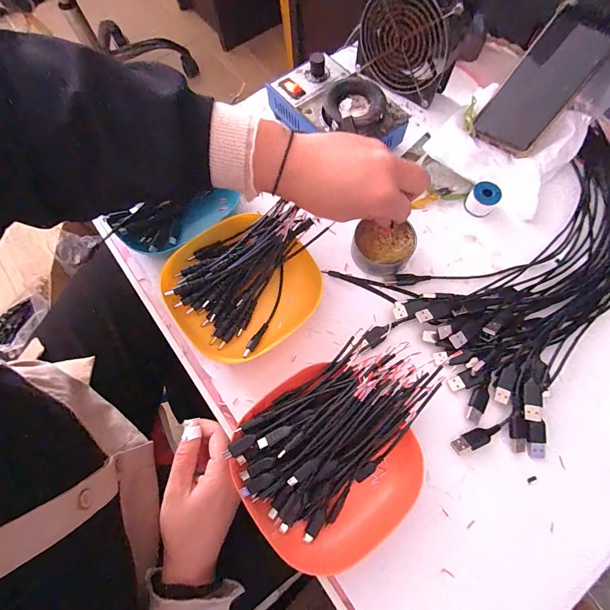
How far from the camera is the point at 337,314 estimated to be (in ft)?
1.140

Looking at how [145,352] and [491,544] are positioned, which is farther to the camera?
[145,352]

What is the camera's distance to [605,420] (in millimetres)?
302

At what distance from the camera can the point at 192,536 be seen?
0.925 ft

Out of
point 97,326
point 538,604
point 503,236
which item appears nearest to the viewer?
point 538,604

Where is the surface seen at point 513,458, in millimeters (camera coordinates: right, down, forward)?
(182, 134, 296)

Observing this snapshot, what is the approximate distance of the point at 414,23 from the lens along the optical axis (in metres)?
0.379

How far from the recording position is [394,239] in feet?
1.182

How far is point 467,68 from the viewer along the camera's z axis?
1.571ft

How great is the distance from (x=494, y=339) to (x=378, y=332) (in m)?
0.107

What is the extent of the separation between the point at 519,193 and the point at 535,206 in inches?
0.90

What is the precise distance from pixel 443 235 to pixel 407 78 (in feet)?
0.714

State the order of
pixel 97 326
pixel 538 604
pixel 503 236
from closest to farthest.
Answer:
1. pixel 538 604
2. pixel 503 236
3. pixel 97 326

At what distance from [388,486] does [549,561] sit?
5.52 inches

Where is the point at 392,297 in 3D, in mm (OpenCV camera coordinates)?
(91, -8, 351)

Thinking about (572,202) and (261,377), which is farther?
(572,202)

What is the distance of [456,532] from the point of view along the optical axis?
11.01 inches

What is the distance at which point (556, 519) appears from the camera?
28.2 cm

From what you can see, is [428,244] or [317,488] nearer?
[317,488]

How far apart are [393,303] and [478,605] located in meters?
0.253

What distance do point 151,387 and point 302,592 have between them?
0.377 meters

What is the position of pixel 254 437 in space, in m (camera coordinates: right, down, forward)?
(-0.041, 0.107, 0.274)

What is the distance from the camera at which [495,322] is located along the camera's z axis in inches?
12.56
